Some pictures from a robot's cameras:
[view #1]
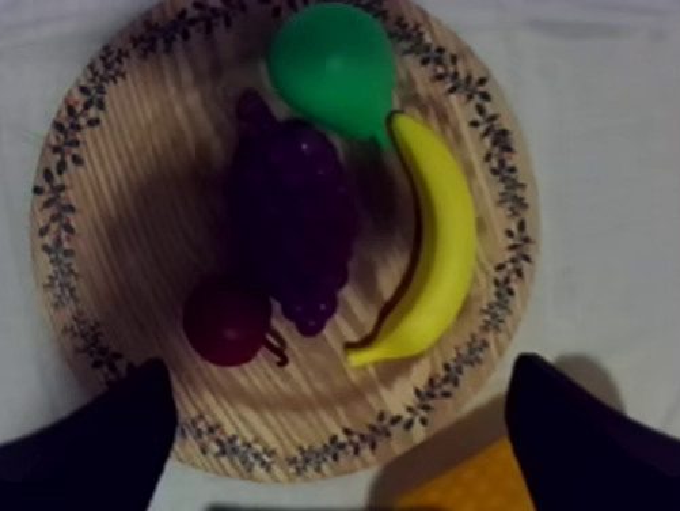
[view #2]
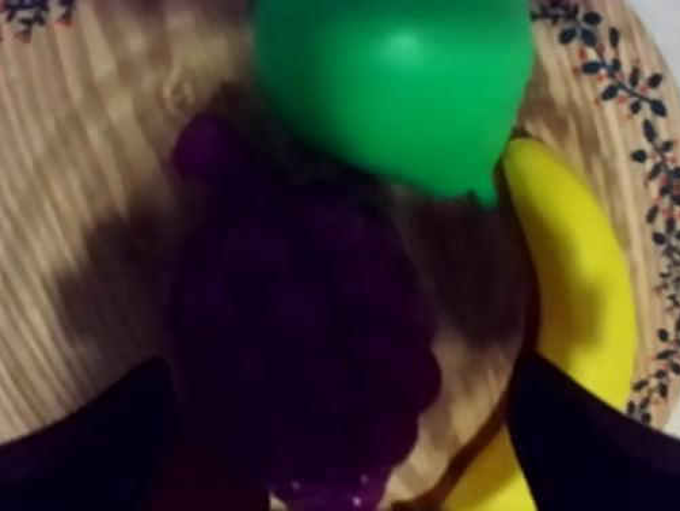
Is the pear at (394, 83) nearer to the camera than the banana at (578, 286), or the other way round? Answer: The pear, it seems.
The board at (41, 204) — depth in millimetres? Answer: 139mm, roughly.
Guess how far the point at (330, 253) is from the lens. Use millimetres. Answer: The camera is 115mm from the point at (330, 253).
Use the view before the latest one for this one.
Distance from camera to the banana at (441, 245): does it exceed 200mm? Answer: Yes.
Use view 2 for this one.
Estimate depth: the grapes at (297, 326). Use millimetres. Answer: Looks like 115mm.
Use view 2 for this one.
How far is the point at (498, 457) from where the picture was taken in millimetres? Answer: Depth: 166mm.
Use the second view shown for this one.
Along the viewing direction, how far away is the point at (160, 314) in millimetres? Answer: It's roughly 155mm from the lens.
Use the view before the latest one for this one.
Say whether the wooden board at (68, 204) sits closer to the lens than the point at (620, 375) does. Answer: Yes.
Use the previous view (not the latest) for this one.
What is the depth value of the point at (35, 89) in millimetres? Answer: About 251mm.
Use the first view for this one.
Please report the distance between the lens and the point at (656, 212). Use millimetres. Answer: Roughly 368mm from the viewpoint.
